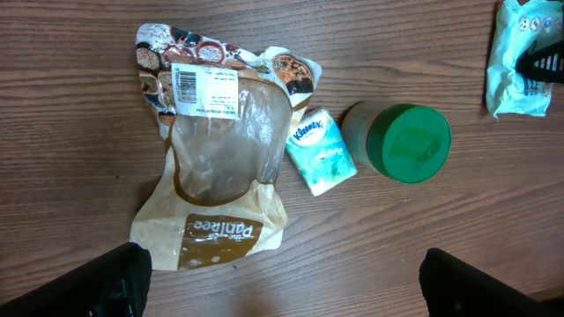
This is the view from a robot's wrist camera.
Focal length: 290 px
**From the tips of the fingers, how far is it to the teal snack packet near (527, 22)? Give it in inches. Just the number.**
15.1

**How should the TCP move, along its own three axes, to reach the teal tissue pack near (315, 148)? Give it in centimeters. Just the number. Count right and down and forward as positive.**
[3.1, 4.0, 18.1]

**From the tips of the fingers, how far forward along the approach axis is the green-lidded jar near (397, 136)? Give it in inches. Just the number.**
5.7

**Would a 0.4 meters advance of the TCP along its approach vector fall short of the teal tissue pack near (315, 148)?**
no

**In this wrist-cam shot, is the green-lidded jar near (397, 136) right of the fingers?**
yes

